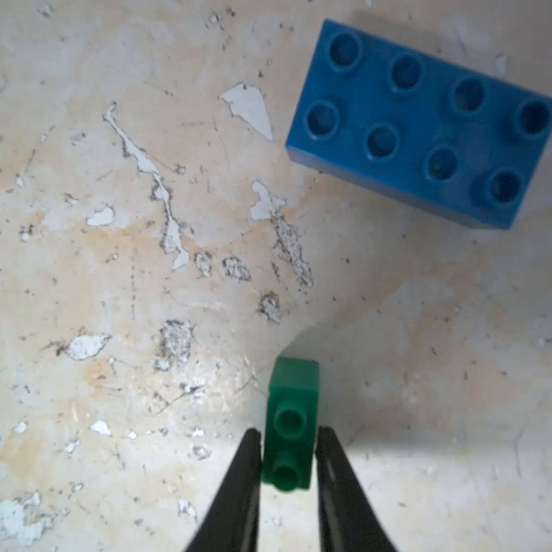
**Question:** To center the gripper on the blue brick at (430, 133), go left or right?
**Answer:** Right, as far as I can tell.

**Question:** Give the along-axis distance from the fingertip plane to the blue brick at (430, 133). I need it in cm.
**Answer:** 2.2 cm along the approach axis.

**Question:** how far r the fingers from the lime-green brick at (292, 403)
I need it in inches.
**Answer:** roughly 0.7 in

